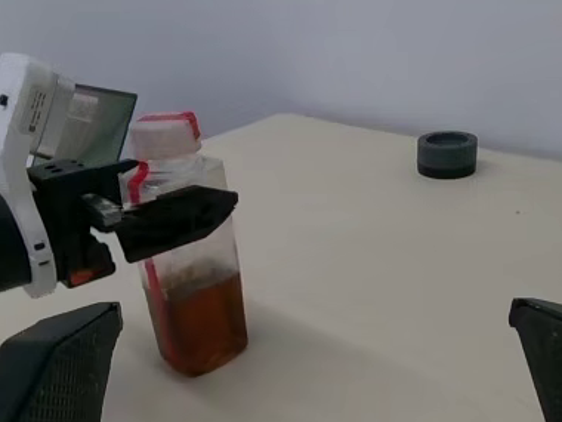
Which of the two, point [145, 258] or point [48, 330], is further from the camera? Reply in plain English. Of point [145, 258] and point [48, 330], the more remote from the camera is point [145, 258].
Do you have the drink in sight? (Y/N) Y
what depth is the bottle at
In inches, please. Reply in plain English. The distance between the lens and the bottle is 13.0 in.
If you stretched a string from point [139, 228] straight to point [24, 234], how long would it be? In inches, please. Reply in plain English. The actual distance between point [139, 228] and point [24, 234] is close to 2.2 in.
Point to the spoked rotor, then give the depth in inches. No spoked rotor in view, so I can't say.
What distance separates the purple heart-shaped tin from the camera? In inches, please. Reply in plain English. There isn't a purple heart-shaped tin in this view.
